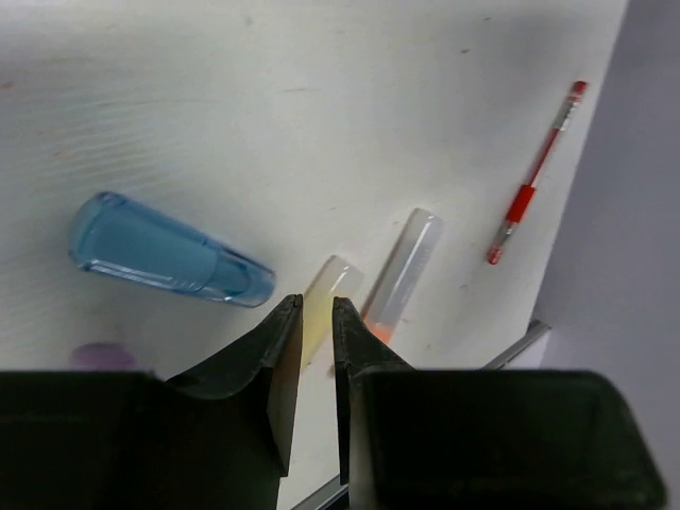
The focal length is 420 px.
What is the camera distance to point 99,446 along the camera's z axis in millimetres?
31

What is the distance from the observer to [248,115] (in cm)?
15.9

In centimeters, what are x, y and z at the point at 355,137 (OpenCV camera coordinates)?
(1.1, -5.8, 19.8)

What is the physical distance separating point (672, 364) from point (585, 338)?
0.081m

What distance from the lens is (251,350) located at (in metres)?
0.093

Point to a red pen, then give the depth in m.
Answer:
[532, 181], 0.322 m

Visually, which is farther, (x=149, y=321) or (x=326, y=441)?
(x=326, y=441)

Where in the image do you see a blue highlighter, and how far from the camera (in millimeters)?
(170, 249), 151 millimeters

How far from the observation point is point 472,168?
0.270 m

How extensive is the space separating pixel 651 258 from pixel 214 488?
467mm

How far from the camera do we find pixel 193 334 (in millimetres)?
185

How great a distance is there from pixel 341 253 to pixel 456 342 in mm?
189

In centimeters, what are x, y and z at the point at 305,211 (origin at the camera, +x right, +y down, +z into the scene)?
(-1.3, -2.2, 19.7)

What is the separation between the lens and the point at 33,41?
0.112 metres

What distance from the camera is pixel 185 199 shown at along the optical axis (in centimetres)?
15.7

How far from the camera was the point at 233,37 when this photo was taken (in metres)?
0.144

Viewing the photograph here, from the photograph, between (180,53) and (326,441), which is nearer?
(180,53)

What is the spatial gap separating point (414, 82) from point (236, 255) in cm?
12.3

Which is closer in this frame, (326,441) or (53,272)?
(53,272)
